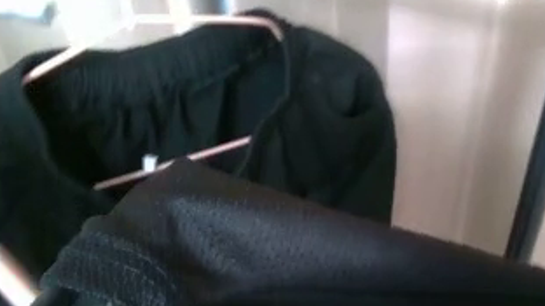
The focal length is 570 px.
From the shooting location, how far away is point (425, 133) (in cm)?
62.9

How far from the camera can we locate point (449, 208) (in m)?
0.684

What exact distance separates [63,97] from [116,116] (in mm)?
53

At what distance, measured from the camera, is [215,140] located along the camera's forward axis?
57.9 cm

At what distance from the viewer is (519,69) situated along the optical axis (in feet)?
1.733

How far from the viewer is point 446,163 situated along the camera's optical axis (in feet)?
2.114

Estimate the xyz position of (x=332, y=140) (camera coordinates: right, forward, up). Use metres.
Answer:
(0.062, 0.568, 0.012)

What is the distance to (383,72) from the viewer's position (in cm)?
58.9

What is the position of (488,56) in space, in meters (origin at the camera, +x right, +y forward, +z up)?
(0.210, 0.536, 0.094)

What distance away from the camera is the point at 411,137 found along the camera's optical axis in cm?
63.6

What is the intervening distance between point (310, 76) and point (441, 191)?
246mm

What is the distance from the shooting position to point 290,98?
1.736 feet

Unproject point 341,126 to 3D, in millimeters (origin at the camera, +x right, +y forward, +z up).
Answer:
(70, 564, 25)

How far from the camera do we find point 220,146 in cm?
56.8

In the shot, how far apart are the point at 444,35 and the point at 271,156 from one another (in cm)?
20.4

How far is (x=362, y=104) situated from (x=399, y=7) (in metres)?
0.098

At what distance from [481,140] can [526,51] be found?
120 mm

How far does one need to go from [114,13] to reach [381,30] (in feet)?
0.919
